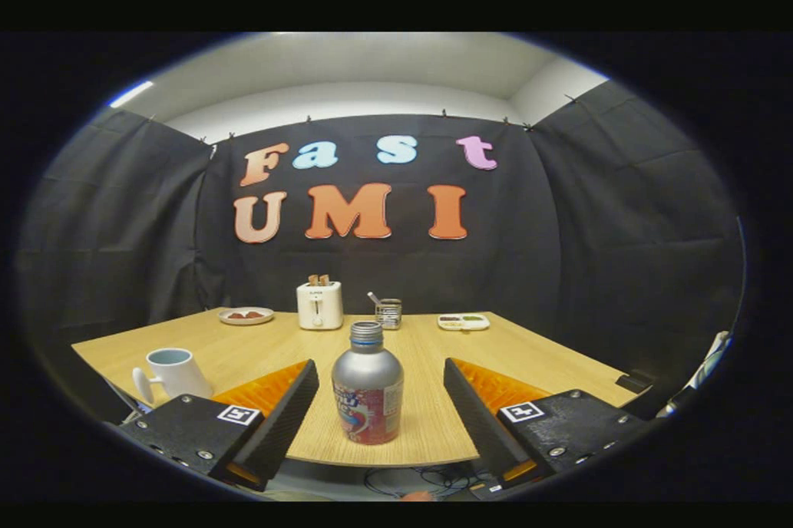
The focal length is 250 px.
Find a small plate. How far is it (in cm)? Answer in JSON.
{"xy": [246, 316], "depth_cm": 79.7}
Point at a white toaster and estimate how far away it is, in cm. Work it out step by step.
Pixel: (318, 305)
Opposite edges: (297, 308), (342, 304)
Size in pixels = sqrt((342 - 297)^2 + (308 - 304)^2) = 45 px
Actual size: about 14.2 cm
Distance = focal length * actual size / size in pixels = 250 * 14.2 / 45 = 78.9 cm
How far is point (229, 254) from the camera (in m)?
1.07
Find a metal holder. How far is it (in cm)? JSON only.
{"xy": [389, 312], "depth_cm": 71.9}
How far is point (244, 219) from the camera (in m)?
1.07
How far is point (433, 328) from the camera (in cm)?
71.1
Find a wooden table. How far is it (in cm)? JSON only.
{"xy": [550, 358], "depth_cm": 38.4}
